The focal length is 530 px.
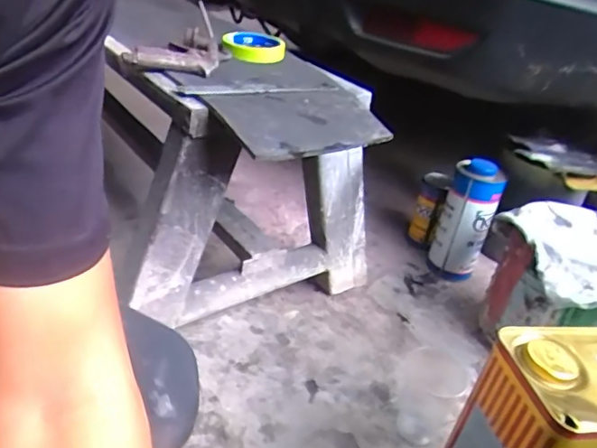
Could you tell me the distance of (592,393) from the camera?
1.339 feet

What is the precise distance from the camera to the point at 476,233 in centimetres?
90.9

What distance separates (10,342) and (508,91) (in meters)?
0.74

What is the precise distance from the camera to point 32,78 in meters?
0.24

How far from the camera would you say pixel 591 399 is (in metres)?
0.40

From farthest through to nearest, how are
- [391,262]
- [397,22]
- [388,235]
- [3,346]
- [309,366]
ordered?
[388,235]
[391,262]
[397,22]
[309,366]
[3,346]

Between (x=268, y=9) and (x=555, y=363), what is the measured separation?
32.95 inches

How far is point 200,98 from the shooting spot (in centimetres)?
55.6

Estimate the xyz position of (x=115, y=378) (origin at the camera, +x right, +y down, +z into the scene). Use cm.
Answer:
(-10.1, 8.5, 29.1)

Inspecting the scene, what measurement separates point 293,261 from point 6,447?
54.5 centimetres

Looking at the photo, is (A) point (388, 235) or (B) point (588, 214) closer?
(B) point (588, 214)

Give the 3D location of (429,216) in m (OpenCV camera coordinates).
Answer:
(0.241, -0.014, 0.973)

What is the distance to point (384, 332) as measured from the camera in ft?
2.68

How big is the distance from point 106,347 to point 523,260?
60.5 centimetres

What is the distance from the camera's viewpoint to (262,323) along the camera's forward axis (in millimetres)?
780

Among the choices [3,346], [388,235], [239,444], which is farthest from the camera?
[388,235]

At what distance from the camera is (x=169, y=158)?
1.904 ft

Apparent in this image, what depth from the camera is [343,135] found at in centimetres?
56.6

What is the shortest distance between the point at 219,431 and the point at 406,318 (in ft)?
1.17

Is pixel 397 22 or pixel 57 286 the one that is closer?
pixel 57 286

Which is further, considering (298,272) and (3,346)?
(298,272)

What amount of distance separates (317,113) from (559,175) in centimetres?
50.4

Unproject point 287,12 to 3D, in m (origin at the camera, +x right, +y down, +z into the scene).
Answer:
(-0.020, -0.389, 0.969)
